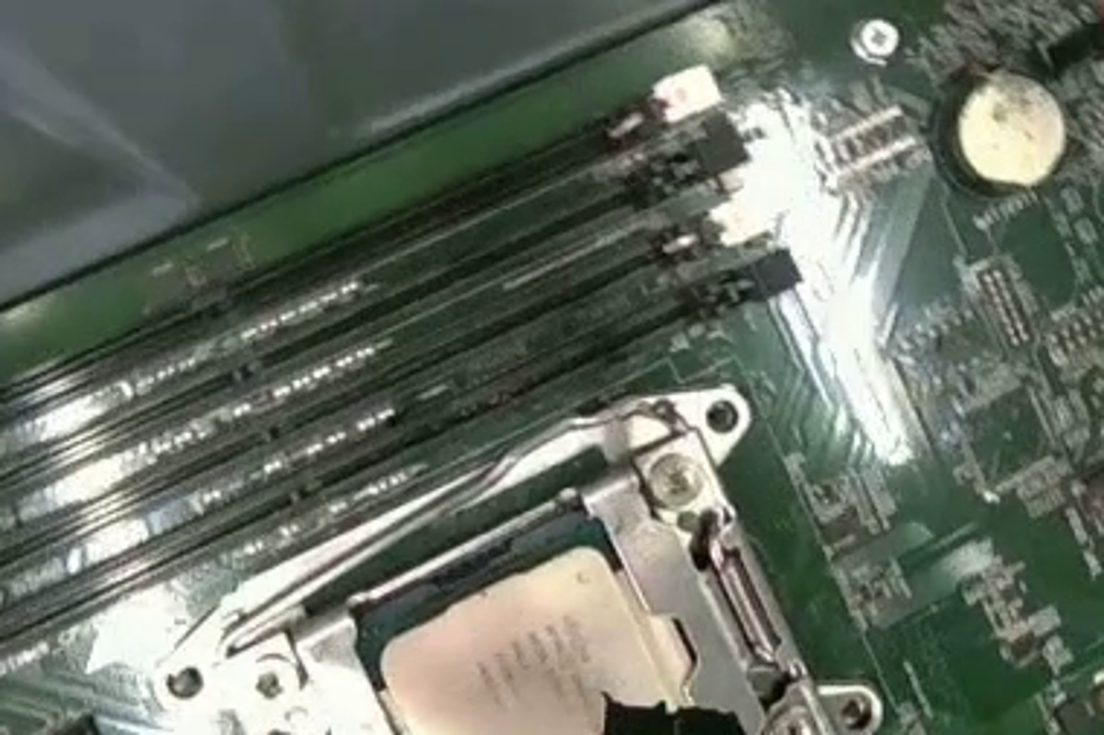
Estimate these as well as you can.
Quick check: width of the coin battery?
approximately 2.3 centimetres
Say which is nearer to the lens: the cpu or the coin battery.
the cpu
